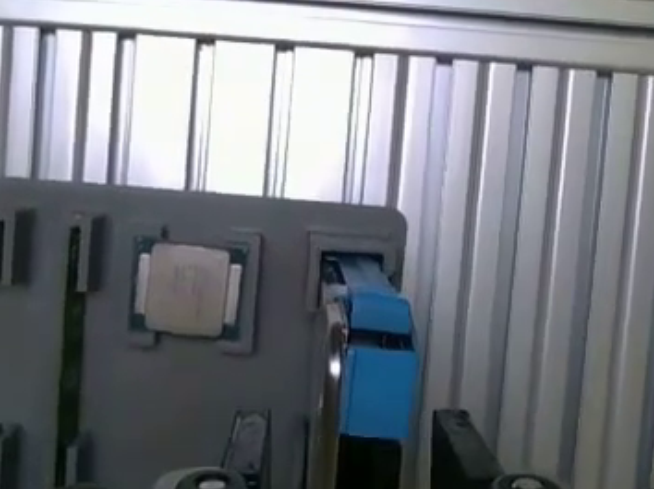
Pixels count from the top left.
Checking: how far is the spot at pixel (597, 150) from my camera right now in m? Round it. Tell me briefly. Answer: About 0.37 metres.
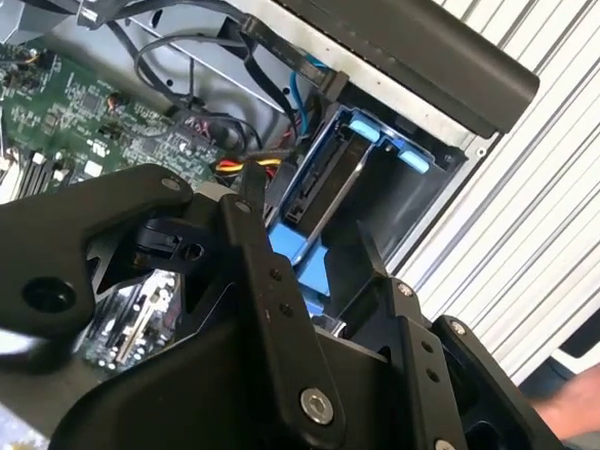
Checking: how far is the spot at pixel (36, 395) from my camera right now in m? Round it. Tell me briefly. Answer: About 0.06 metres.
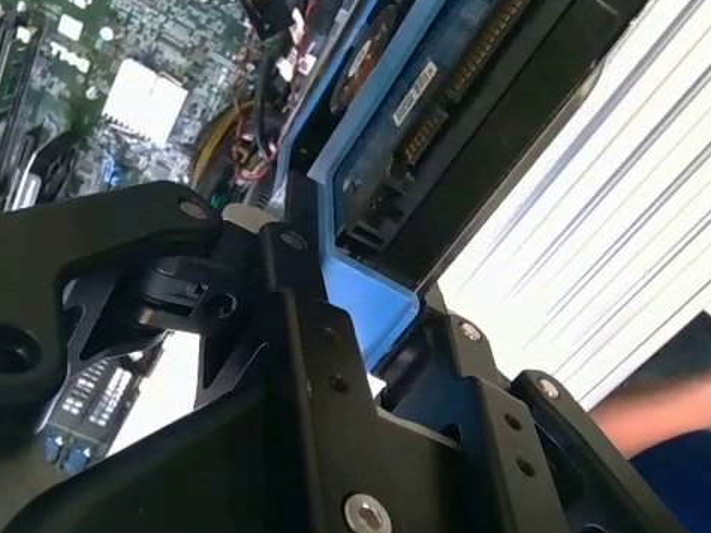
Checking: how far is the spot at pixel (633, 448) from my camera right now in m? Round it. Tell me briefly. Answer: About 0.72 metres.
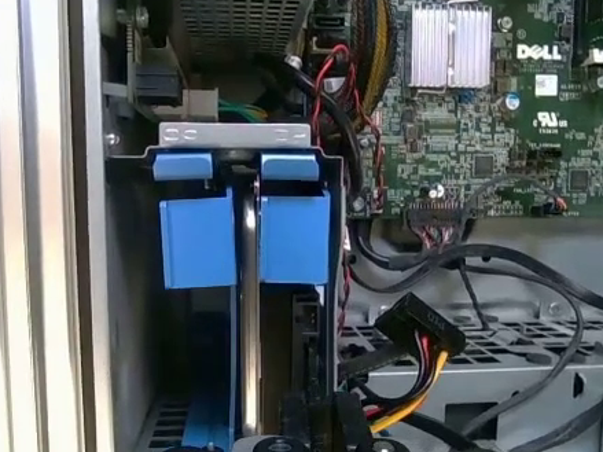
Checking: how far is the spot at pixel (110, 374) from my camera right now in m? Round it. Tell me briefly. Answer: About 0.15 metres.
